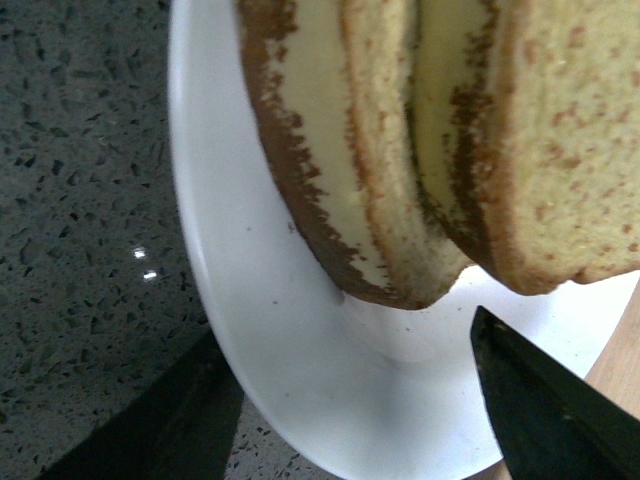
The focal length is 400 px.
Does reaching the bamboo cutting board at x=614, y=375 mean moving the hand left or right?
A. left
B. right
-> B. right
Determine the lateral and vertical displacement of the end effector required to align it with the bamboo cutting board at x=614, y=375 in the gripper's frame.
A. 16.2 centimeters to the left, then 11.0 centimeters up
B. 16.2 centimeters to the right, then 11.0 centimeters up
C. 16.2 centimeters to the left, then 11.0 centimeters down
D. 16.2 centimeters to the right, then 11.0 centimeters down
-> D. 16.2 centimeters to the right, then 11.0 centimeters down
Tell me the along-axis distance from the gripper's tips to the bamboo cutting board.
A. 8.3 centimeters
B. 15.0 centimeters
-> A. 8.3 centimeters
